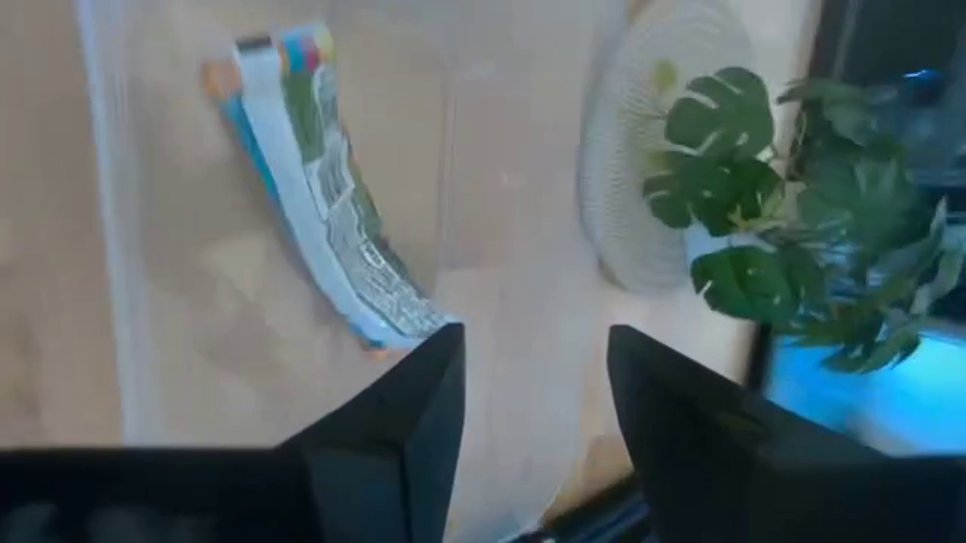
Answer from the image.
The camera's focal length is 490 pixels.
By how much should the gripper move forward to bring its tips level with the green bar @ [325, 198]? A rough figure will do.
0.07m

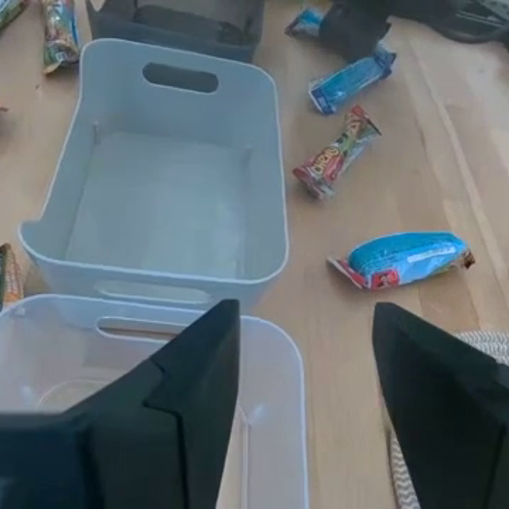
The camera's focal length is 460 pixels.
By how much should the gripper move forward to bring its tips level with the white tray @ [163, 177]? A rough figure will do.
0.27m

